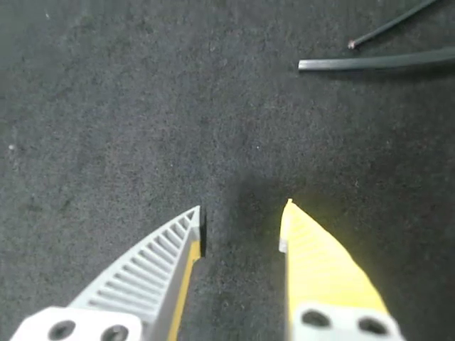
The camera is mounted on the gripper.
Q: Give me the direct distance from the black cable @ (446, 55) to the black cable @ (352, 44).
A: 1.6 inches
